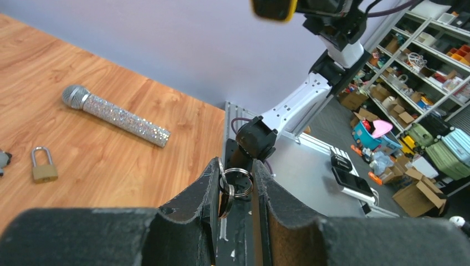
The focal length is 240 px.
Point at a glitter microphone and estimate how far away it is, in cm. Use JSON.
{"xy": [78, 99], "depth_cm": 48.9}
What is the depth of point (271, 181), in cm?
10.4
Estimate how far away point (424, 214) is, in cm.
274.9
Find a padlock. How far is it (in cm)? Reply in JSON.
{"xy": [44, 172], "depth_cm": 37.7}
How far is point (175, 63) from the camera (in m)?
0.771
